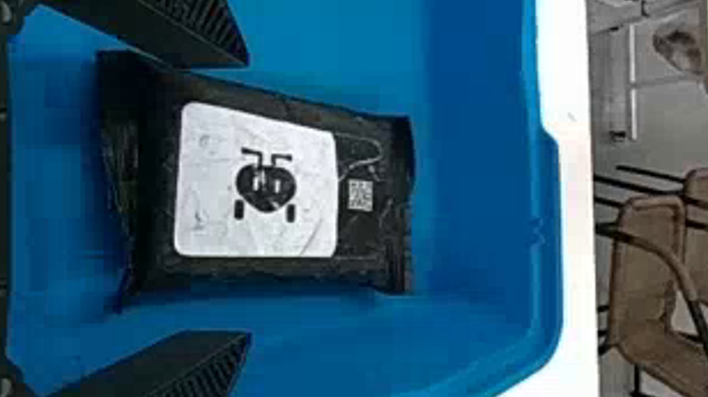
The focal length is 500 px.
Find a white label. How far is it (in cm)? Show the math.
Pixel: (256, 170)
Endpoints: (179, 179), (337, 186)
Span in pixels = sqrt((337 - 179)**2 + (186 - 179)**2) = 158 px
Physical span ~ 6.8 cm
Distance from the camera = focal length * physical span / span in pixels = 500 * 6.8 / 158 = 21.5 cm
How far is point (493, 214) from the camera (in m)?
0.28
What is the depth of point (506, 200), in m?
0.27
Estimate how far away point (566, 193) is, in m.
0.42
